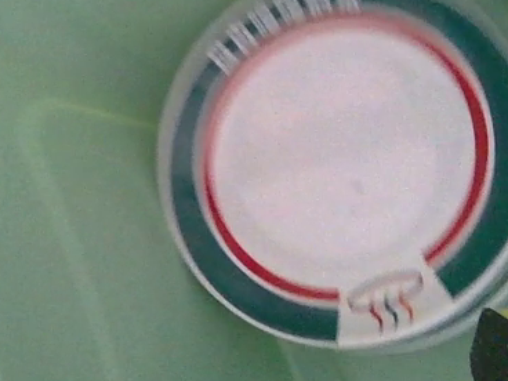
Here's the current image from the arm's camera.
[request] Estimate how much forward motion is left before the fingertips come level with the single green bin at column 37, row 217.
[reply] The approach-axis offset between the TCP and the single green bin at column 37, row 217 is 124 mm.
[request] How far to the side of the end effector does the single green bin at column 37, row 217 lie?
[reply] I need to move sideways to line up with the single green bin at column 37, row 217, and the move is 70 mm to the left.
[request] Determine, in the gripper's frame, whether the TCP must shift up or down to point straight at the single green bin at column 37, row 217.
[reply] In the gripper frame, the vertical direction toward the single green bin at column 37, row 217 is down.
